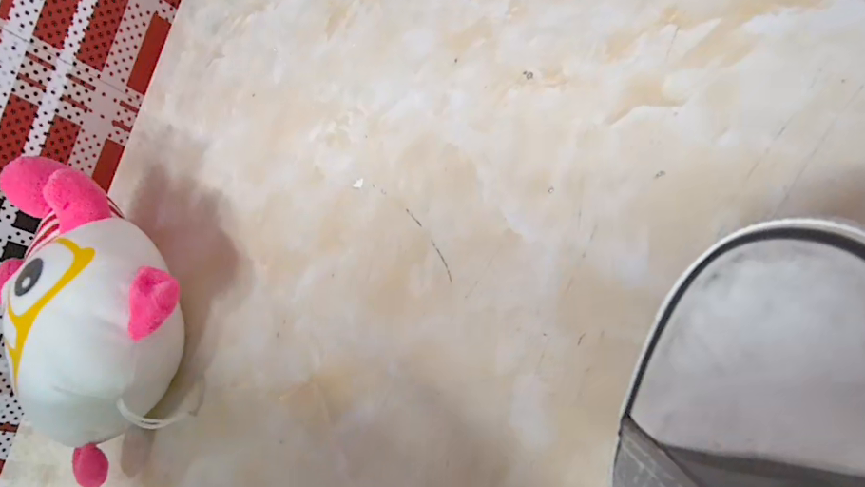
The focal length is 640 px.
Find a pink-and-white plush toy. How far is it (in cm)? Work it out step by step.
Location: (90, 294)
Edge pixels: (6, 337), (179, 290)
Span in pixels = sqrt((179 - 6)^2 + (337 - 290)^2) = 179 px
Real span ≈ 9.6 cm
Distance = focal length * real span / span in pixels = 640 * 9.6 / 179 = 34.3 cm
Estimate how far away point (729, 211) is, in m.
0.191
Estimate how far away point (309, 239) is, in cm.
33.1
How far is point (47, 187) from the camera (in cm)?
37.8
